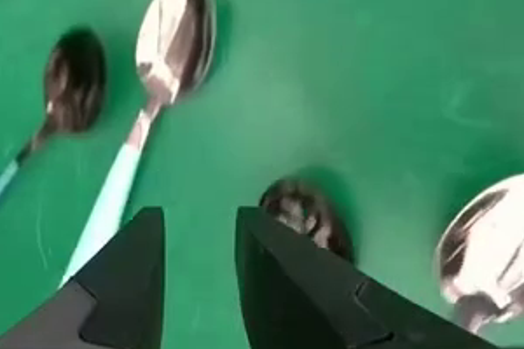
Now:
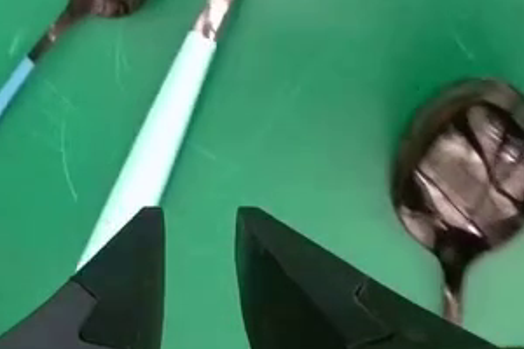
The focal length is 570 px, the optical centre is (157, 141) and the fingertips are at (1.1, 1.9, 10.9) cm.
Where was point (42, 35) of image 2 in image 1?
[26, 144]
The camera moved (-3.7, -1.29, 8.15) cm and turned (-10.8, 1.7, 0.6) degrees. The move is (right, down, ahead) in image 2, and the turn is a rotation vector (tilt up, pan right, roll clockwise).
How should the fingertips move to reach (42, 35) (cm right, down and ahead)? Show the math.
In image 1: (26, 144)
Lens distortion: small
Without the rotation = (26, 144) rotated by (10.8, -1.7, -0.6) degrees = (5, 36)
Parallax in x = 5 - 42 = -37 px
Pixels from centre = 5 - 157 = -152 px
Depth = (focal length * move right - pixels from centre * move ahead) / parallax = (570 * (-3.7) - (-152) * 8.15) / (-37) = (-2109 - (-1238.8)) / (-37) = -870.2 / (-37) = 23.5 cm
Right of the camera = (x - centre x) * depth / focal length = (42 - 157) * 23.5 / 570 = -4.7 cm
Down from the camera = (y - centre y) * depth / focal length = (35 - 141) * 23.5 / 570 = -4.4 cm
Offset = (right, down, depth) - fingertips = (-4.7, -4.4, 23.5) - (1.1, 1.9, 10.9) = (-5.8, -6.3, 12.6) cm
Would the fingertips close on that exact spot? no
